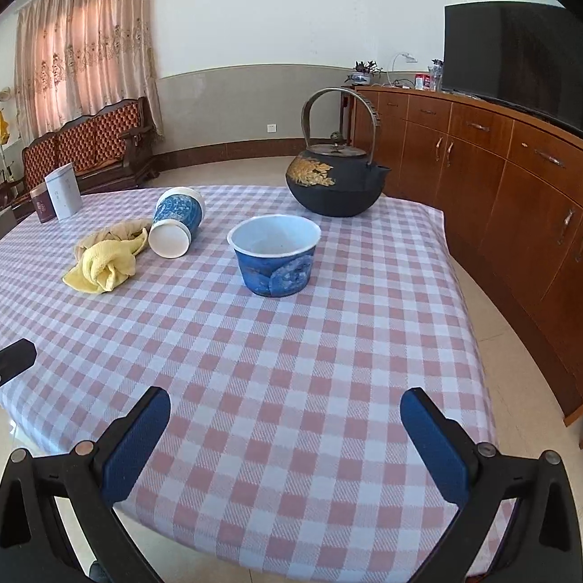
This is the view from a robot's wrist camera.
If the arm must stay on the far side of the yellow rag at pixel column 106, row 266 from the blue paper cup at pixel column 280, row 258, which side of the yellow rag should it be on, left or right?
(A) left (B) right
(A) left

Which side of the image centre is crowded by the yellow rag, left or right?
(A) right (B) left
(B) left

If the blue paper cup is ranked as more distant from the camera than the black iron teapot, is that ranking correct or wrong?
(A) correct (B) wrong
(B) wrong

